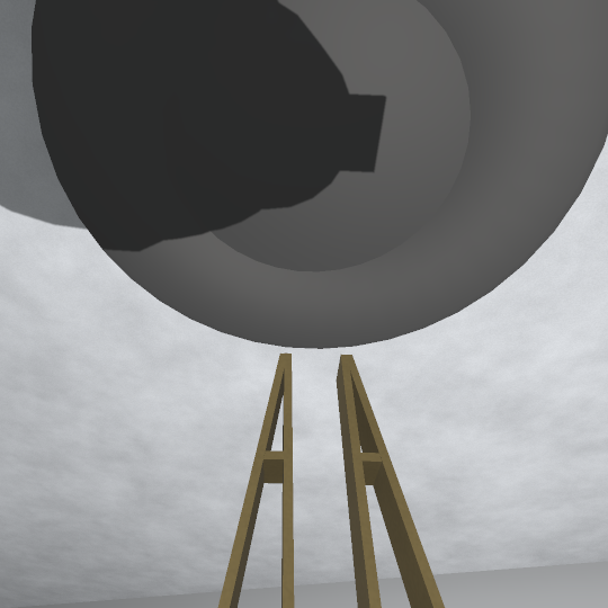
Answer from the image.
**Question:** Does the direction the gripper faces take it within 1 inch of the plate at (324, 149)? Yes or no?
**Answer:** yes

**Question:** How far does the hand have to reach forward to get level with the plate?
**Answer:** 4.3 inches

**Question:** I need the distance from the fingertips to pixel (266, 10).
**Answer:** 5.1 inches

